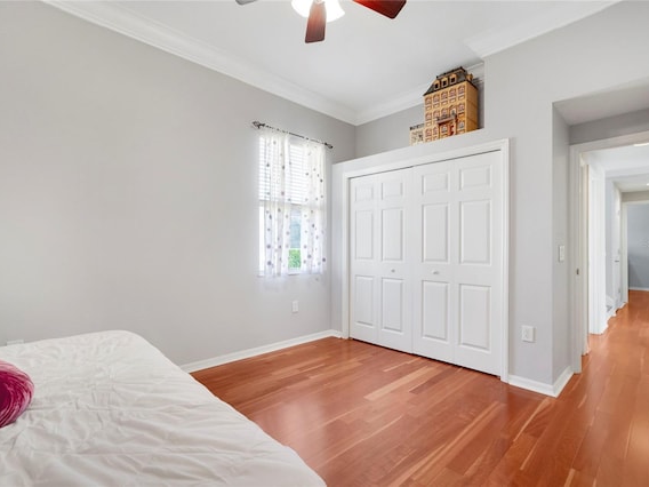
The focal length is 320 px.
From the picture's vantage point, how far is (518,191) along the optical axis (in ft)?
8.79

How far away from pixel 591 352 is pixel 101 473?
171 inches

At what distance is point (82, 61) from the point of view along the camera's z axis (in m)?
2.33

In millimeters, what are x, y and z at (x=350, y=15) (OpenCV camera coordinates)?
(199, -1788, 2510)

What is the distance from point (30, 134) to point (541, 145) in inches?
147

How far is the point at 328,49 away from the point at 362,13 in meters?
0.53

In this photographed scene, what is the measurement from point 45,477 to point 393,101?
4259 mm

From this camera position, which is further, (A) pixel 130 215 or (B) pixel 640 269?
(B) pixel 640 269

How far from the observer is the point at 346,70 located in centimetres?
330

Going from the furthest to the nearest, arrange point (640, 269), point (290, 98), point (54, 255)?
point (640, 269)
point (290, 98)
point (54, 255)

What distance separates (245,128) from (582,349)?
411cm

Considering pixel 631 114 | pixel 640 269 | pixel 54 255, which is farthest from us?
pixel 640 269

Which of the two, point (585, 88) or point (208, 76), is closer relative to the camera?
point (585, 88)

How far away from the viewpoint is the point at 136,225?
2573mm

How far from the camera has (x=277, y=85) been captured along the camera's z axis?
3.46 m

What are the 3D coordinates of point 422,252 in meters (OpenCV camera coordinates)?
(1.00, 0.09, 3.32)

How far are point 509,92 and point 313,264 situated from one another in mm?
2533

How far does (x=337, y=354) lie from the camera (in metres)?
3.36

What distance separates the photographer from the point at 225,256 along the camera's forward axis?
3.11 meters

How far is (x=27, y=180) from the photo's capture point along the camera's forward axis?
6.93ft

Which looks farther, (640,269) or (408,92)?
(640,269)

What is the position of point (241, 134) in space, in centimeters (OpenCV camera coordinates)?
(-84, -111, 323)

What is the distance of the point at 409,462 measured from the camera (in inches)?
66.7
